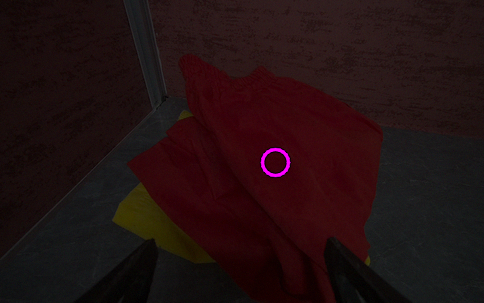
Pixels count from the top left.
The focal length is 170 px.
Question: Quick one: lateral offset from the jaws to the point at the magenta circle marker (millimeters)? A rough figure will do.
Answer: right by 38 mm

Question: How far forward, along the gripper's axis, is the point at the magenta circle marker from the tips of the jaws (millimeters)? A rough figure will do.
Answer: 91 mm

